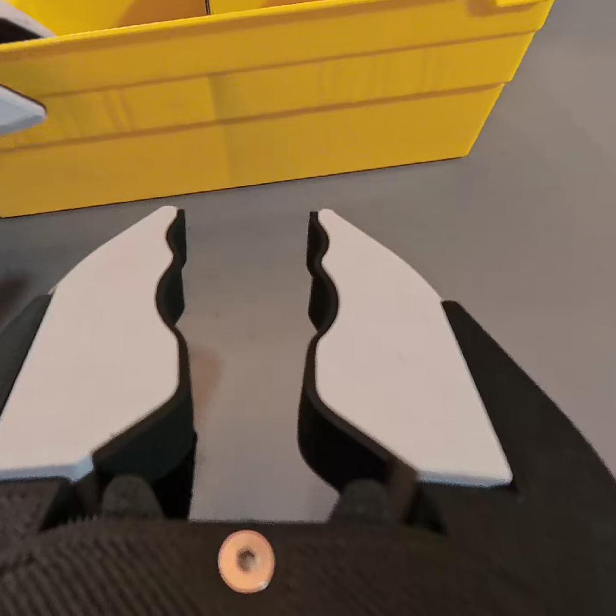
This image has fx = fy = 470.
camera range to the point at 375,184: 25.5 centimeters
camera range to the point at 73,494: 6.4 centimeters
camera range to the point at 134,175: 22.2 centimeters
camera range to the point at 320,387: 7.9 centimeters
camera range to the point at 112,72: 16.6 centimeters
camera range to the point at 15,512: 5.8 centimeters
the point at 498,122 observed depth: 28.2 centimeters
